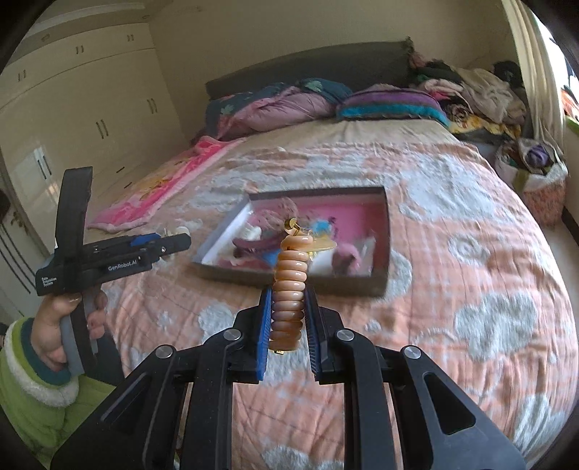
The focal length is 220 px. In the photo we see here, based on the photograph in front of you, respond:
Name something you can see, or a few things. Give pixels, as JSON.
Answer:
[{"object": "tan spiral hair tie", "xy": [290, 289]}, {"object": "green sleeve", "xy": [33, 397]}]

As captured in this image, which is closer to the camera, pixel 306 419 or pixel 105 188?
pixel 306 419

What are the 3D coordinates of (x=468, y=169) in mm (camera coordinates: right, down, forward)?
(495, -187, 437)

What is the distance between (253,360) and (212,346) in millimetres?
15

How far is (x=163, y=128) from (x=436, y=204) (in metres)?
3.057

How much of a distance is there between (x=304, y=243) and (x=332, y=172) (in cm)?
46.9

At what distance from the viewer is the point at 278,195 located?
484 millimetres

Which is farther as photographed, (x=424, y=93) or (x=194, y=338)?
(x=424, y=93)

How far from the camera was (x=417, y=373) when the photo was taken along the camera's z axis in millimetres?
49

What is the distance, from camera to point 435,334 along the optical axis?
0.635ft

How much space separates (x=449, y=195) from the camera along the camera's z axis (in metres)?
0.376

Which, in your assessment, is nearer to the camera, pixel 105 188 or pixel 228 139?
pixel 228 139

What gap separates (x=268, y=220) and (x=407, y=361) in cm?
34.5

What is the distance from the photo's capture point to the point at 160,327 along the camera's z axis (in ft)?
0.991

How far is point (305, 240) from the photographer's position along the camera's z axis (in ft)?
0.436

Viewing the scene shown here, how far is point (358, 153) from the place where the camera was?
652 mm

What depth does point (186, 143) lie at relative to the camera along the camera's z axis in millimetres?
2726

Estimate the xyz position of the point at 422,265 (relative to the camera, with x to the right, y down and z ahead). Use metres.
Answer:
(0.189, 0.040, 0.269)
